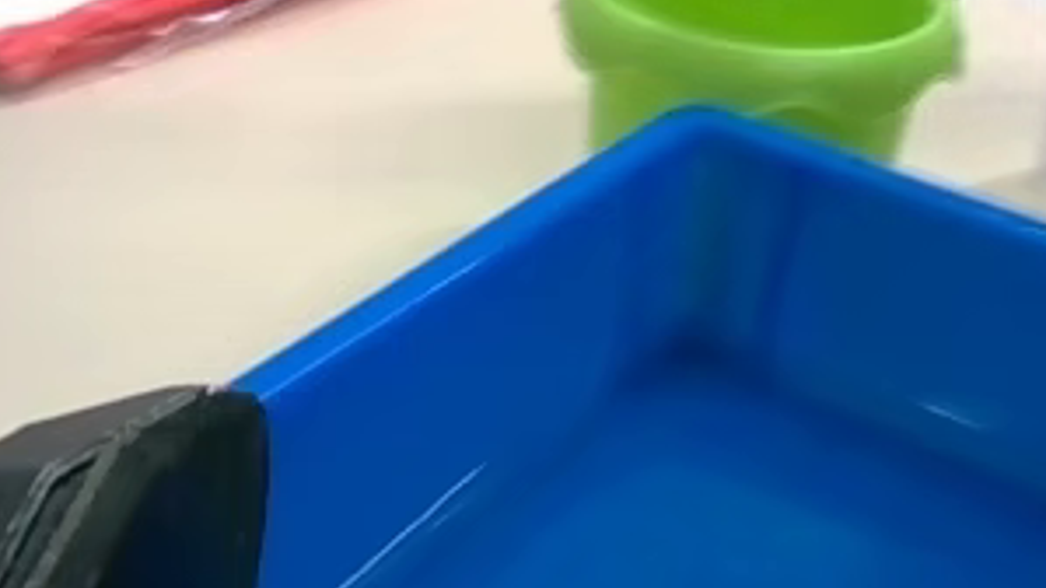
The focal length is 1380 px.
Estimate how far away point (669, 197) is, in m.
0.335
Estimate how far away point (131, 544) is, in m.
0.069
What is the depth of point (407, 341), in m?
0.268
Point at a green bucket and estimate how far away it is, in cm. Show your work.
Pixel: (652, 47)
Edge pixels: (563, 29), (962, 48)
Size in pixels = √((962 - 563)² + (48 - 29)²) = 399 px
Physical size ≈ 10.4 cm
Distance from the camera = focal length × physical size / size in pixels = 1380 × 10.4 / 399 = 36.0 cm
